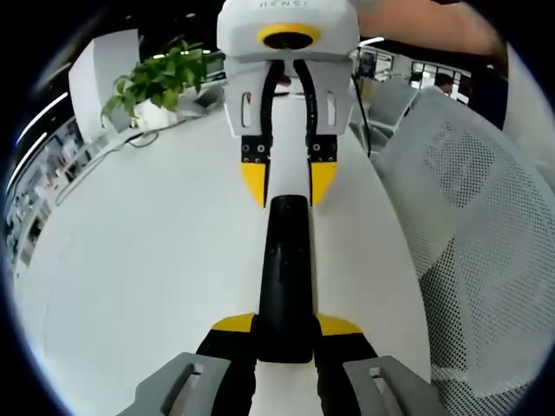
### The remote seen at x=285, y=276 closer than pixel x=351, y=190?
yes

### Pixel x=186, y=255 closer than pixel x=391, y=217?
yes

### The white tabletop seen at x=146, y=261 closer than pixel x=427, y=326?
no

### Pixel x=254, y=133 closer than pixel x=335, y=253?
yes

### Tell me how far into the scene pixel x=362, y=218 sits, measured from the camera.
18.3 centimeters

### So how far is pixel x=427, y=326 from the remote seen at x=285, y=276?
13.4 centimeters

